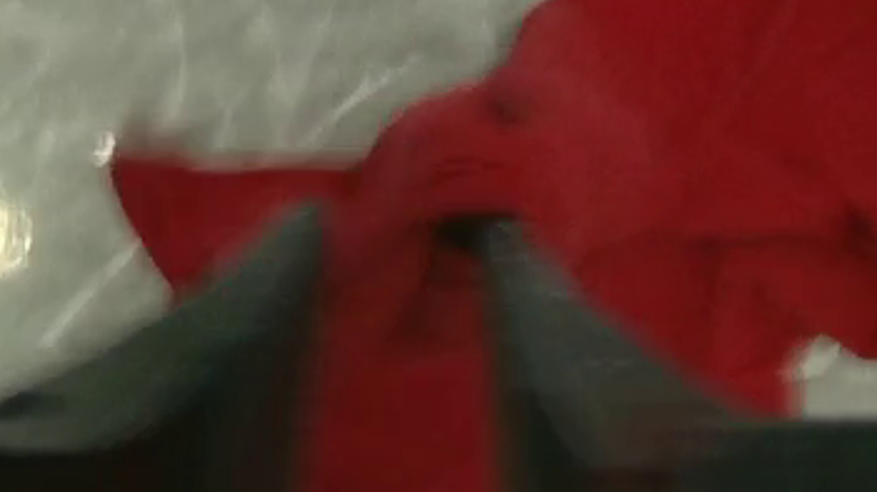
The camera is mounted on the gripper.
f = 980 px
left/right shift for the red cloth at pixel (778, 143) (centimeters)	right by 14.6
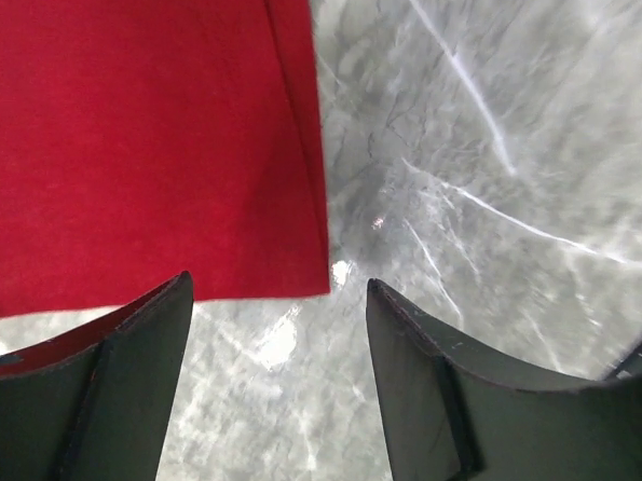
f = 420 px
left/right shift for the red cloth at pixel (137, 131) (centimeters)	left by 6.1
